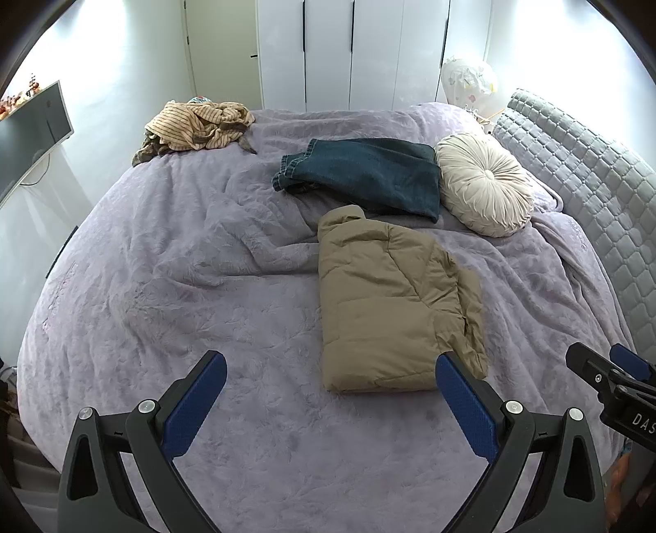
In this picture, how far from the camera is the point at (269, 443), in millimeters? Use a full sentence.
The camera is separated from the point at (269, 443) by 327 millimeters.
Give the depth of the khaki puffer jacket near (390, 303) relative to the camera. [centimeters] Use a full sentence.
From where the picture was taken, the khaki puffer jacket near (390, 303) is about 38 centimeters away.
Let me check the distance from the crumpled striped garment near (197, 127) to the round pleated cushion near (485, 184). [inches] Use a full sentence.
A straight line from the crumpled striped garment near (197, 127) to the round pleated cushion near (485, 184) would be 45 inches long.
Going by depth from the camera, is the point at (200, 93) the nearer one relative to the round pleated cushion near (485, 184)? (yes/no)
No.
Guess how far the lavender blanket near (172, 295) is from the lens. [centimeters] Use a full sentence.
The lavender blanket near (172, 295) sits 41 centimeters from the camera.
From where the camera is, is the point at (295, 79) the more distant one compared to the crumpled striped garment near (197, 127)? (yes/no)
Yes.
